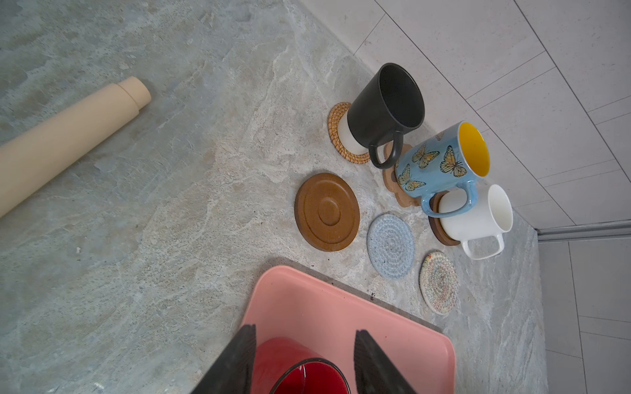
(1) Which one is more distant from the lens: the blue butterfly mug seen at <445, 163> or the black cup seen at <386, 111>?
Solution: the blue butterfly mug
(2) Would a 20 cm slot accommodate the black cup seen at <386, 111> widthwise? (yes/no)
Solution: yes
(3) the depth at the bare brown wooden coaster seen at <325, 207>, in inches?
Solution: around 12.9 in
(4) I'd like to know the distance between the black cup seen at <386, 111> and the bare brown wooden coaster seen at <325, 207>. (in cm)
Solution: around 14.3 cm
